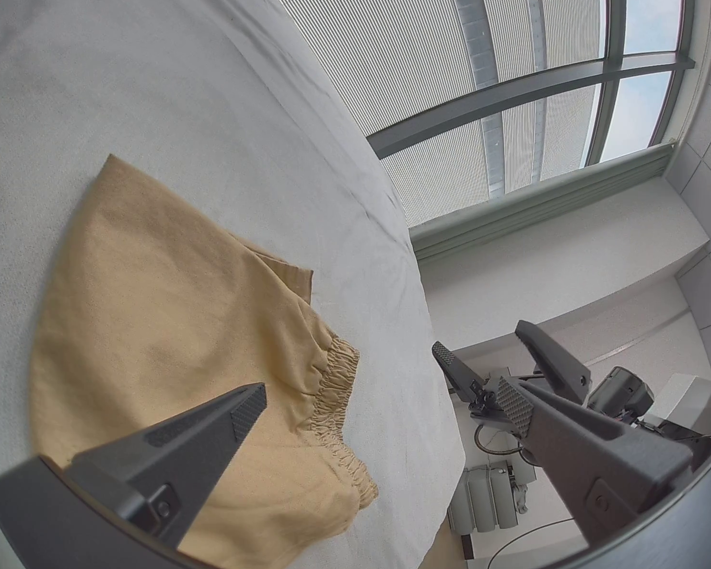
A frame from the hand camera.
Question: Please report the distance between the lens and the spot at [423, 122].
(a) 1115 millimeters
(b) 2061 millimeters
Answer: (a) 1115 millimeters

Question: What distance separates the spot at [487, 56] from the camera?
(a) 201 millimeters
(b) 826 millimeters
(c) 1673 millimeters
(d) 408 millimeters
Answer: (b) 826 millimeters

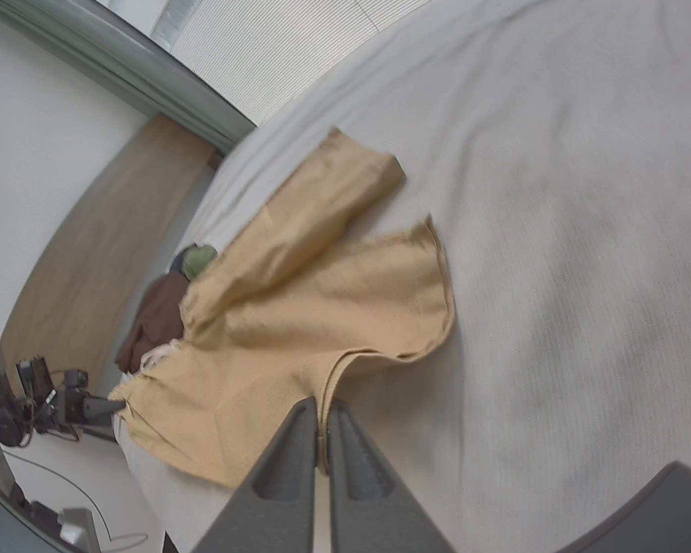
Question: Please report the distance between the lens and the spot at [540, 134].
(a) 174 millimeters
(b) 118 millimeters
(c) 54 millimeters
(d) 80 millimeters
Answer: (a) 174 millimeters

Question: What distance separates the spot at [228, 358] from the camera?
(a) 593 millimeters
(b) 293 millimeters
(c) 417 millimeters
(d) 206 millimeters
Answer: (b) 293 millimeters

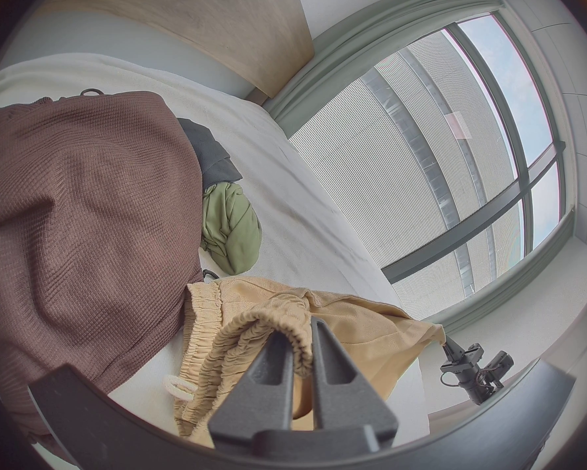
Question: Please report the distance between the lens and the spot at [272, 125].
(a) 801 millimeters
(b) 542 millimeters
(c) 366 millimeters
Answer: (a) 801 millimeters

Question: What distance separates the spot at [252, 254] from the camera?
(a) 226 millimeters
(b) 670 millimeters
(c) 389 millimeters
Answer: (a) 226 millimeters

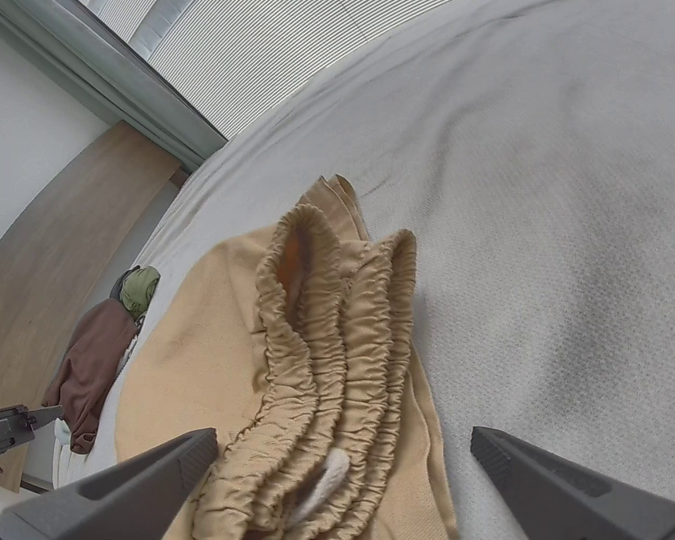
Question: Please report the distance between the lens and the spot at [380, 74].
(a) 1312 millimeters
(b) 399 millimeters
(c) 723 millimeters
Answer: (b) 399 millimeters

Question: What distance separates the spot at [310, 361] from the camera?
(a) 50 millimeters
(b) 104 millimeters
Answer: (b) 104 millimeters

